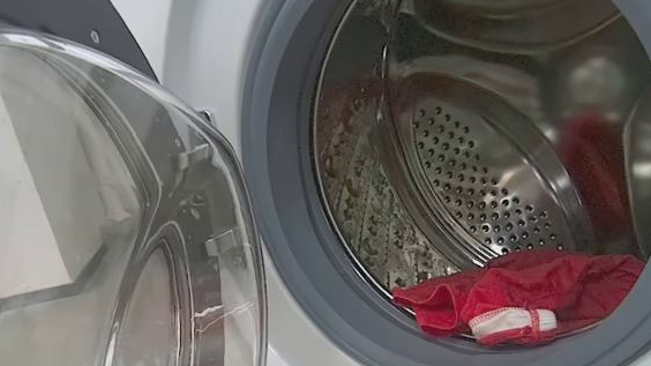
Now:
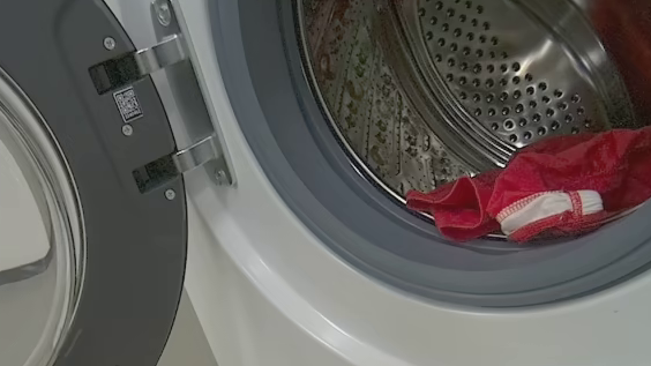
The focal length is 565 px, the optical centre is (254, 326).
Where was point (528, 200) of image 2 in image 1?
[495, 312]
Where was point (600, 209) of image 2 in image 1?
[555, 327]
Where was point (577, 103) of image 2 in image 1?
[545, 218]
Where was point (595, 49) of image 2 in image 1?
[561, 176]
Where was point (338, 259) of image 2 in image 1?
[331, 342]
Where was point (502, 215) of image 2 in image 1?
[473, 322]
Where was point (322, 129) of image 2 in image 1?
[326, 228]
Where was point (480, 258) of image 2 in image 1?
[453, 355]
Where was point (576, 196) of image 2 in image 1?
[535, 314]
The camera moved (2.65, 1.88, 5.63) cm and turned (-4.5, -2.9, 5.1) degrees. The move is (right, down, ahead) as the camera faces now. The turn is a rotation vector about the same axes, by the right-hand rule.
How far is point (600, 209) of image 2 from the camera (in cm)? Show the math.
Match in image 1: (555, 327)
Lens distortion: small
With the camera's turn undone = (555, 327) rotated by (4.5, 2.9, -5.1) degrees = (591, 253)
Shift in y = 253 - 209 = 44 px
Pixels from centre = 253 - 326 = -73 px
Depth = (focal length * move down - pixels from centre * move ahead) / shift = (565 * 1.88 - (-73) * 5.63) / 44 = (1062.2 - (-410.99)) / 44 = 1473.19 / 44 = 33.5 cm
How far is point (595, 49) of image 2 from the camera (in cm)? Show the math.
Match in image 1: (561, 176)
Lens distortion: too large to triangulate
Depth by eye ~ 52.0 cm
